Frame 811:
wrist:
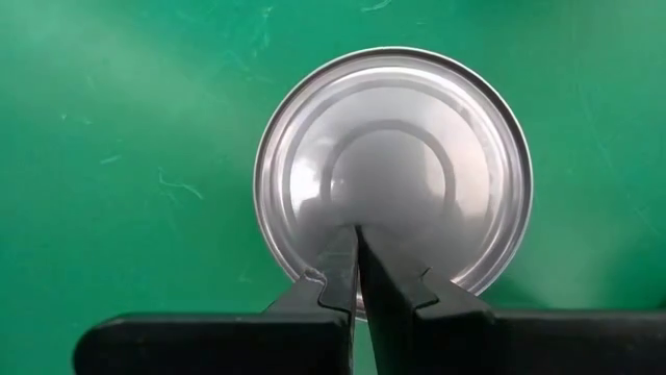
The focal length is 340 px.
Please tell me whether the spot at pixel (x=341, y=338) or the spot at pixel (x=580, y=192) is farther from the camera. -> spot at pixel (x=580, y=192)
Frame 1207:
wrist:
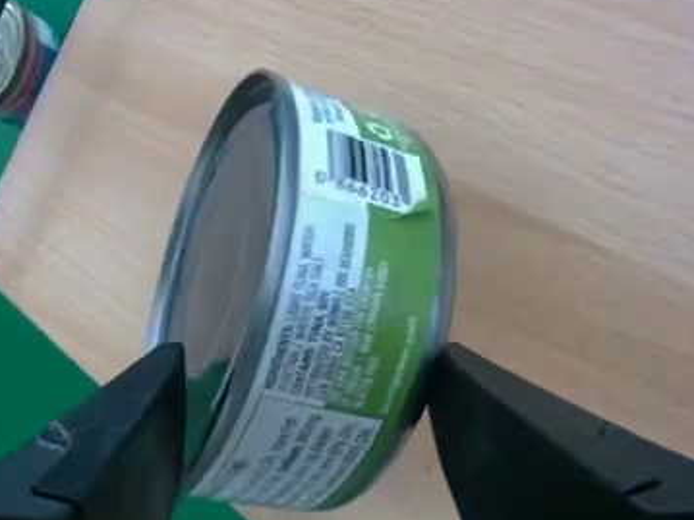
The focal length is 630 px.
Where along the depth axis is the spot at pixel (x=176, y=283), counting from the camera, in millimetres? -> 142
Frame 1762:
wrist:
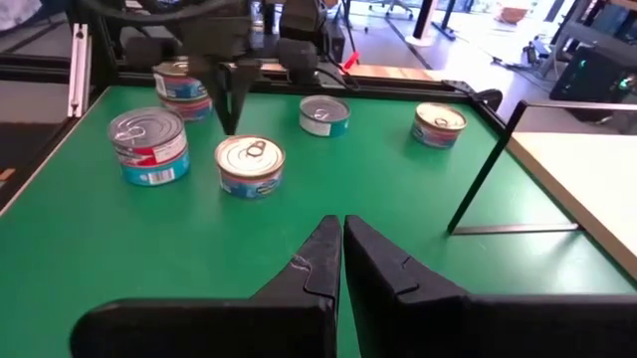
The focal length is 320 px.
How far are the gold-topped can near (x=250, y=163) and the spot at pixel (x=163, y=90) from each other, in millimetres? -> 207
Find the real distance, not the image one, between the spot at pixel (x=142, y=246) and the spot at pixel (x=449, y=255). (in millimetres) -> 337
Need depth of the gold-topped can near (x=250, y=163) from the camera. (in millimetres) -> 391
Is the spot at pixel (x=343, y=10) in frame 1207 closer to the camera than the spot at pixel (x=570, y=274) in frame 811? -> no
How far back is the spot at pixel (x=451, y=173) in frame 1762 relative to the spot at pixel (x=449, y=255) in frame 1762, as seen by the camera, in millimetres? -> 122
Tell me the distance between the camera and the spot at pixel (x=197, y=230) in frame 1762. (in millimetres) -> 359
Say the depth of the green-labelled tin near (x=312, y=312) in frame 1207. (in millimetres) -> 94
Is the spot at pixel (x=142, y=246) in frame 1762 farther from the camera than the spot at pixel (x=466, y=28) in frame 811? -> yes
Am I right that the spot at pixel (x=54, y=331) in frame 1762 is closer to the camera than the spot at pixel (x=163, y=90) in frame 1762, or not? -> yes
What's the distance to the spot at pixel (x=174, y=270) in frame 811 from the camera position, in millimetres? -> 119
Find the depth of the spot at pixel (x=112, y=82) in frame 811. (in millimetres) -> 115
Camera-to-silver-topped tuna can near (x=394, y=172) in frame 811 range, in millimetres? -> 112
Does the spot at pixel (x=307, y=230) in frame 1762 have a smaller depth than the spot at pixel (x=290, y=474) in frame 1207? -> no
